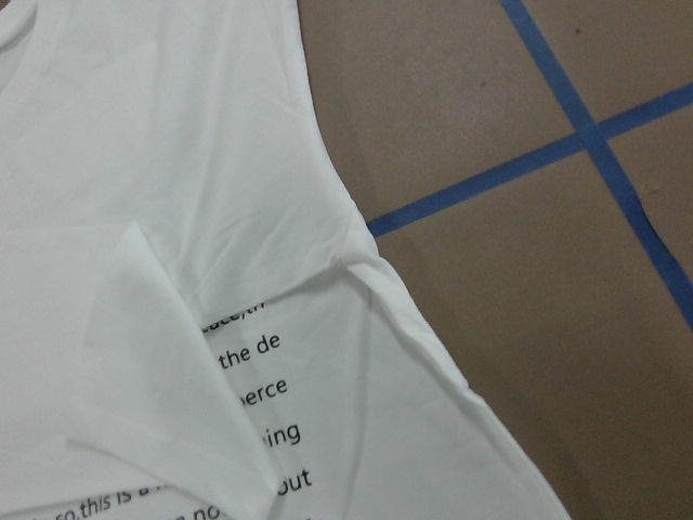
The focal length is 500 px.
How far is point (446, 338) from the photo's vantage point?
23.9cm

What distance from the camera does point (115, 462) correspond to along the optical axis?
0.869 ft

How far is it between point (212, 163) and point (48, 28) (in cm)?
19.0

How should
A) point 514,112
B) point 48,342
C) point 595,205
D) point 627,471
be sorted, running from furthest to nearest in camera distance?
1. point 48,342
2. point 514,112
3. point 595,205
4. point 627,471

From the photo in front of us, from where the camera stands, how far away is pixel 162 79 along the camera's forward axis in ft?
1.047

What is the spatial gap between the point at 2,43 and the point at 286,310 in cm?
31.1

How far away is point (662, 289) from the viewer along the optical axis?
22.1 centimetres

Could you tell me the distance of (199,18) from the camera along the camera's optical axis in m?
0.324

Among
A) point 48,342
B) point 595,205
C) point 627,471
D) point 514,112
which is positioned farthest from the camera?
point 48,342

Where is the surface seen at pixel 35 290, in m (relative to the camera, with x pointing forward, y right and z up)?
(0.305, -0.191, -0.020)

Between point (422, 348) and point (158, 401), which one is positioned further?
point (158, 401)

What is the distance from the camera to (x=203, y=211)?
0.936ft

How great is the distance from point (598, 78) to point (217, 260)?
0.219 m

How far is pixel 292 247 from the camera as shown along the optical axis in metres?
0.265

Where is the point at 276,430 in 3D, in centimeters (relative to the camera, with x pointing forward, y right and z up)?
(24.7, -3.5, -8.5)

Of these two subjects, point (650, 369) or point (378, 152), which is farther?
point (378, 152)

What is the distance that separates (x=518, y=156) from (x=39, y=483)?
12.20 inches

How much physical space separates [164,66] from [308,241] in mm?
161

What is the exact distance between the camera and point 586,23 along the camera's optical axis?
0.260 meters

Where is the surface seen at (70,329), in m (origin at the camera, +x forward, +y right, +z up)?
(0.291, -0.161, -0.042)

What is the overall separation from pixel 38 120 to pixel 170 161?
117 mm

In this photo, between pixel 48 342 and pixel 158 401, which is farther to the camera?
pixel 48 342

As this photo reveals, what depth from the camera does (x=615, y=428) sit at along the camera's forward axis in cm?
21.2
